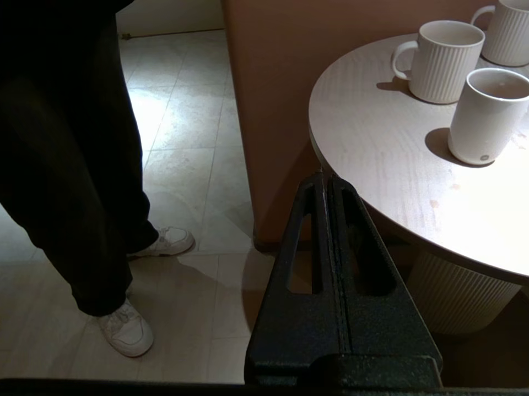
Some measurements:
<question>Looking at the plain white cup seen at x=480, y=111, how wide is it? Roughly is fine. Use a full sentence.</question>
<answer>To fit around the plain white cup seen at x=480, y=111, the fingers should spread 3 inches.</answer>
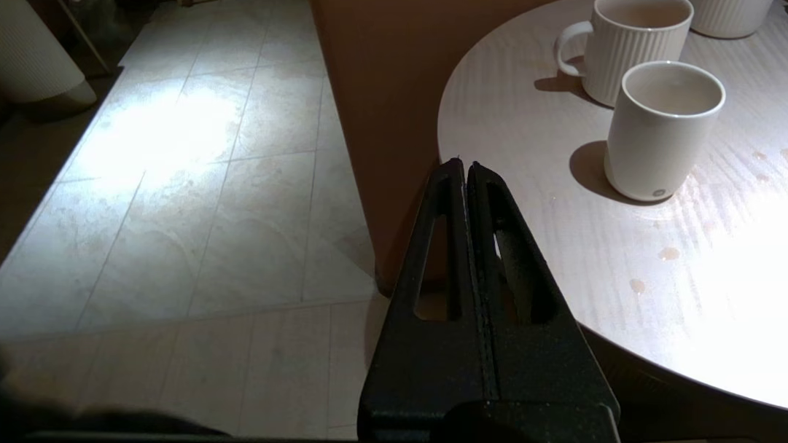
<question>Looking at the plain cup seen at x=673, y=96, how wide is it? Roughly is fine. Use a full sentence.</question>
<answer>To fit around the plain cup seen at x=673, y=96, the fingers should spread 3 inches.</answer>
